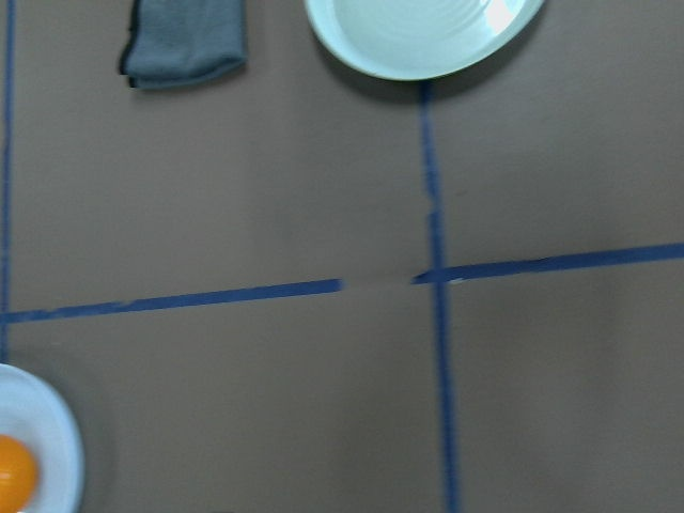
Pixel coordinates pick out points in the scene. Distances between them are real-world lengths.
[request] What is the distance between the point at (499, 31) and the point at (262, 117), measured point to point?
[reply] 19.3 cm
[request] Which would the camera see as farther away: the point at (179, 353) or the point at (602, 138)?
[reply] the point at (179, 353)
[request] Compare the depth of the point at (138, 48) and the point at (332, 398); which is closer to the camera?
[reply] the point at (332, 398)
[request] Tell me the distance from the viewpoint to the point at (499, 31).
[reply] 35.8 cm
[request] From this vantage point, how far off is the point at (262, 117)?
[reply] 40.8 cm
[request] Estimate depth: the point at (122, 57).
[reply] 44.2 cm
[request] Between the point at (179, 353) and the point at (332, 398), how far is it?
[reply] 13.6 cm
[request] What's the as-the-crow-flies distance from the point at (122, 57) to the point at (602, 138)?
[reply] 40.1 cm
